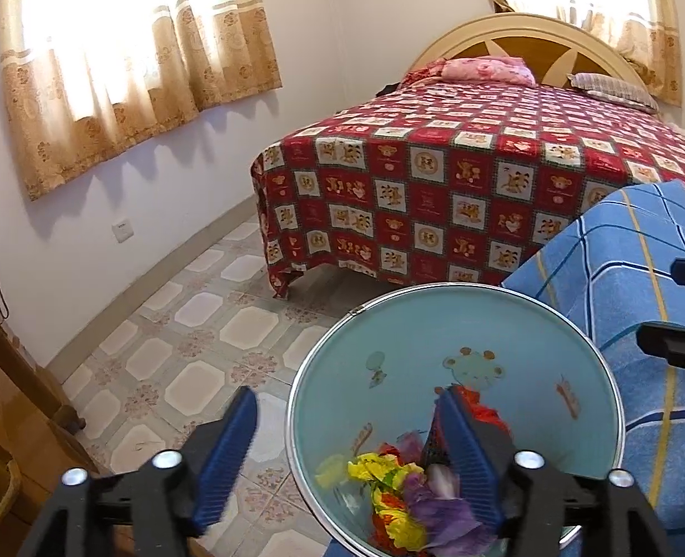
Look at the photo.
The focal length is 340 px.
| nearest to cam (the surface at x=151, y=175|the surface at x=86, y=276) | the surface at x=86, y=276 |
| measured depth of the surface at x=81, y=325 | 117.0cm |
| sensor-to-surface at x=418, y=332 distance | 29.6cm |
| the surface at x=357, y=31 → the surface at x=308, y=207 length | 225.0cm |
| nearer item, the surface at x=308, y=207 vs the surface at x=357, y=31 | the surface at x=308, y=207 |
